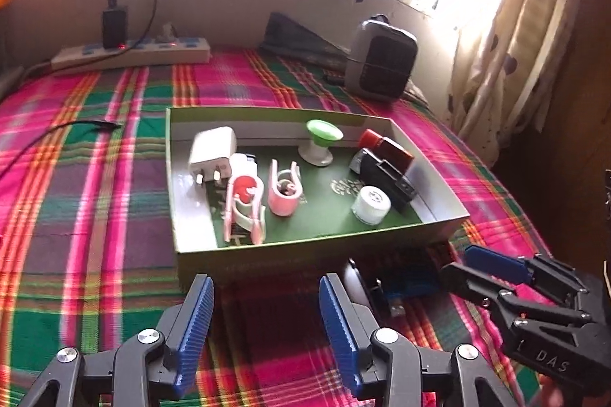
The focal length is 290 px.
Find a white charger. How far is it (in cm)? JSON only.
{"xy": [212, 148], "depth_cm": 20.8}
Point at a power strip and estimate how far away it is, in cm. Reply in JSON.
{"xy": [184, 50], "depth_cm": 37.8}
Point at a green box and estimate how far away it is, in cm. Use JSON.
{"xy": [435, 211], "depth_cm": 24.9}
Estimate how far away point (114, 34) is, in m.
0.336
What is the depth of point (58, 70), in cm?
31.4
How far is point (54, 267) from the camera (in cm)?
14.3
